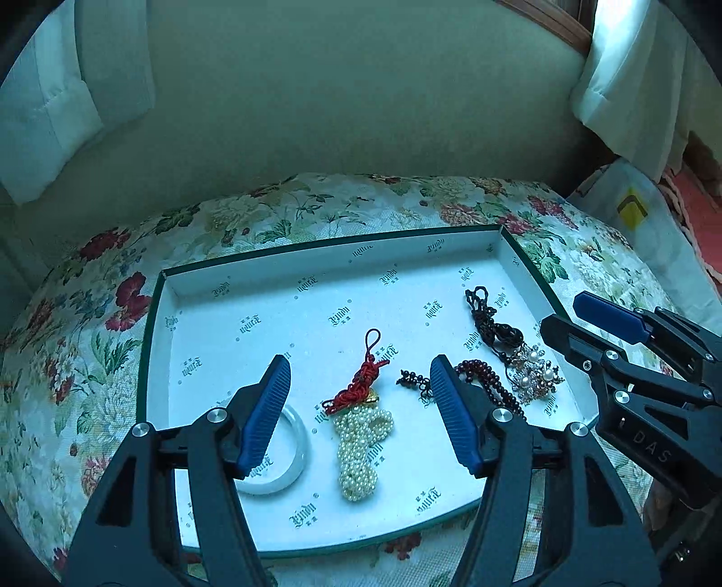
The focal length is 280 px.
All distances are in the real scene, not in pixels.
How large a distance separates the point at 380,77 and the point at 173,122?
30.9 centimetres

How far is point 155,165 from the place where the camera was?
300 millimetres

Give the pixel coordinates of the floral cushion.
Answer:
(90, 343)

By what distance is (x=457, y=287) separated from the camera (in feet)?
0.802

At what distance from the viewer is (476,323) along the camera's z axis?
217 millimetres

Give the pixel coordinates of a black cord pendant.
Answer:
(501, 334)

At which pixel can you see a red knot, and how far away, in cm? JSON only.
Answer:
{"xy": [356, 389], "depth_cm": 16.5}

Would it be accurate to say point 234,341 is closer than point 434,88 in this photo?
Yes

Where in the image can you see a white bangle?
(298, 457)

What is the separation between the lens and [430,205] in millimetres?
354

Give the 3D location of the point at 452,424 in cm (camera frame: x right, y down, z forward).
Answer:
(3.1, 4.5, 8.3)

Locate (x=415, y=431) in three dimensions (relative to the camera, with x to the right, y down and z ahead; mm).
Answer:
(36, 93, 166)

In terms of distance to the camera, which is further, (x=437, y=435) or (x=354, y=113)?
(x=354, y=113)

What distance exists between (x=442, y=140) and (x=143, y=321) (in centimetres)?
51.8

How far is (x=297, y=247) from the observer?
0.219 meters

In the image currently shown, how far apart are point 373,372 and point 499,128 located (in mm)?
531

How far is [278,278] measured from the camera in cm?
23.1

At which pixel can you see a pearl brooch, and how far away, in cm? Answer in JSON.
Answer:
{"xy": [534, 374], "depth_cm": 17.9}

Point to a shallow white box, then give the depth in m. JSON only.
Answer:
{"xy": [253, 280], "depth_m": 0.225}

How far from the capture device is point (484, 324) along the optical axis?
0.212 meters

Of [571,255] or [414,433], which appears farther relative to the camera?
[571,255]

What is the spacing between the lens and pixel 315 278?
23.9 cm

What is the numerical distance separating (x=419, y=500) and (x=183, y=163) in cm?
47.5
